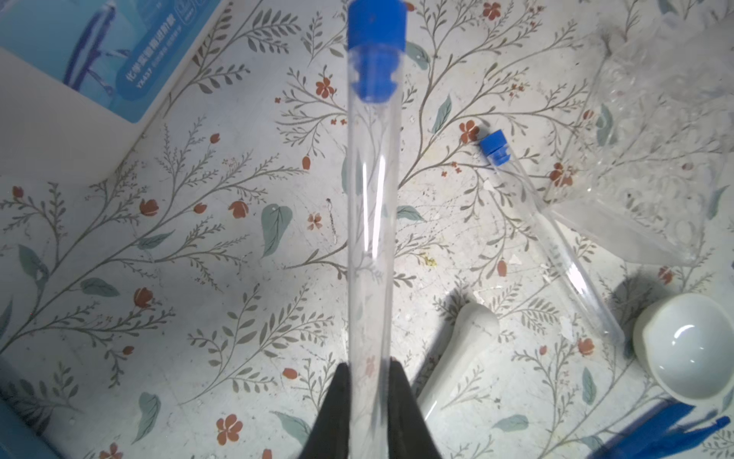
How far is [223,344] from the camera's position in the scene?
0.164 meters

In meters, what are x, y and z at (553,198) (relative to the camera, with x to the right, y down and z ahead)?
(0.135, -0.021, 0.187)

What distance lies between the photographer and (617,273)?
18.9cm

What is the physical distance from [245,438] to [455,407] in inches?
5.37

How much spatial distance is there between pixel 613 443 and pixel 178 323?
0.304 metres

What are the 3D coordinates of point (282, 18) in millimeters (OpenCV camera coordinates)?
(-59, -137, 179)

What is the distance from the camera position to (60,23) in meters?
0.100

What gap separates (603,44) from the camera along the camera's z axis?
0.652ft

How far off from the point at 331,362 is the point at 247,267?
0.262ft

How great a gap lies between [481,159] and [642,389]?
0.193 metres

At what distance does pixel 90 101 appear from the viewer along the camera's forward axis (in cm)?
12.3

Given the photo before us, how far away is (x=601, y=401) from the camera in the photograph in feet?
0.596

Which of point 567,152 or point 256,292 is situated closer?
point 256,292

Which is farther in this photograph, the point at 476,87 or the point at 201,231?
the point at 476,87

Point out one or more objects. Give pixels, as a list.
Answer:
- clear blue-capped tube [371, 190]
- clear rack [655, 159]

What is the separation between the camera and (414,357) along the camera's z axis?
173 mm

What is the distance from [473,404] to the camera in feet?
0.572

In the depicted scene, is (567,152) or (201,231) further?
(567,152)
